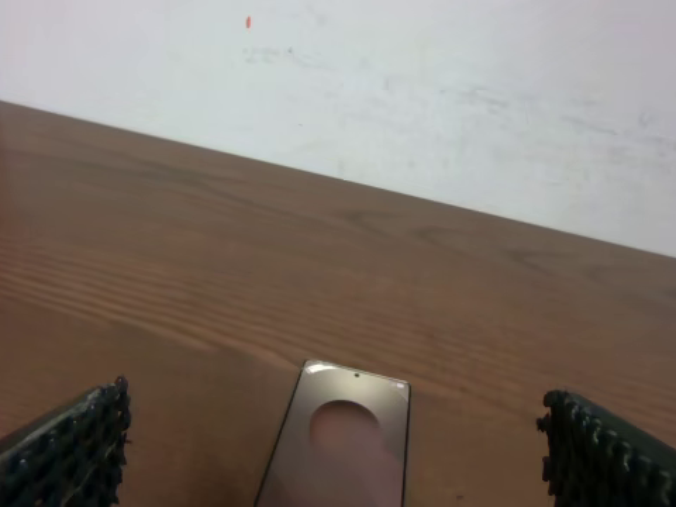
Q1. How far away from the viewer does the white wall @ (457, 100) sit?
[A] 12.3 cm
[B] 26.0 cm
[C] 54.8 cm
A1. C

Q2. What's the as-the-crow-flies distance from the white wall @ (457, 100) to the phone @ (341, 448)?
[A] 43.0 cm
[B] 21.9 cm
A2. A

Q3. How far into the scene is the phone @ (341, 448), counting from the camera?
[A] 51.7 cm
[B] 14.7 cm
[C] 27.6 cm
A3. C

Q4. How far apart, point to point, are the point at (249, 289) and the point at (230, 457)?
[A] 15.4 cm
[B] 66.6 cm
[C] 32.1 cm
A4. A

